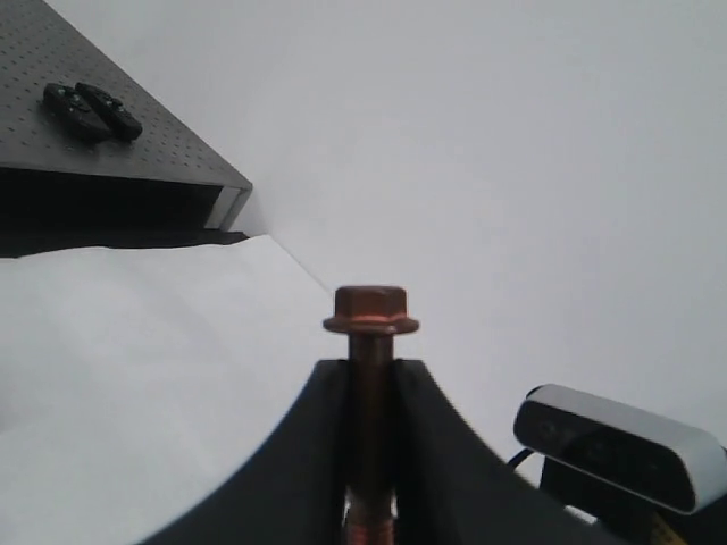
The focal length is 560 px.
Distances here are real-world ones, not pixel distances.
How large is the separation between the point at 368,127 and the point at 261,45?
207 mm

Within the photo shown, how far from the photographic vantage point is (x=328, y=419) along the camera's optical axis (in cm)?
8.9

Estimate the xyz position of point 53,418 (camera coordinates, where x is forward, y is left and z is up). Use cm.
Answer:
(37.7, 20.6, -11.3)

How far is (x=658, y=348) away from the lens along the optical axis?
602mm

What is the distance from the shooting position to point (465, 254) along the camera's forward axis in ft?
2.276

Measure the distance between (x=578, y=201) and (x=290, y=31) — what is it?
44.6 cm

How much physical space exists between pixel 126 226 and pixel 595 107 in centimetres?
54.3

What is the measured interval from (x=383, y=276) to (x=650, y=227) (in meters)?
0.321

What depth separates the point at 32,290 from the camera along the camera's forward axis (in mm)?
463

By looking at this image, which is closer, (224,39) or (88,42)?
(224,39)

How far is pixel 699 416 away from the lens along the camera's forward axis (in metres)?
0.590

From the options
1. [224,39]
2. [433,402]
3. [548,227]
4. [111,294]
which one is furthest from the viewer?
[224,39]

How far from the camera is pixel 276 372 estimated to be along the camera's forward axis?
565mm

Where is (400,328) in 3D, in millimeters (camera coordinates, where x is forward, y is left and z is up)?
(109, -7, -16)

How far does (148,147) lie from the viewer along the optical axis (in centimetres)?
71.5

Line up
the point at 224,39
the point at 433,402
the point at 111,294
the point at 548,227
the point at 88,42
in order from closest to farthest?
the point at 433,402
the point at 111,294
the point at 548,227
the point at 224,39
the point at 88,42

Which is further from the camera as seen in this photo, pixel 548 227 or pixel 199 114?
pixel 199 114

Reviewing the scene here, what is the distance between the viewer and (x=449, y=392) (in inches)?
28.30

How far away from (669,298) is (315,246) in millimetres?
440

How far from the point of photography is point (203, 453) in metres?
0.427

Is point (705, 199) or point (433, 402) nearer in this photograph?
point (433, 402)

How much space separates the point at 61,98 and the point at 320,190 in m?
0.325

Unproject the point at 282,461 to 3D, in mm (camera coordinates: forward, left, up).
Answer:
(78, 11, -29)
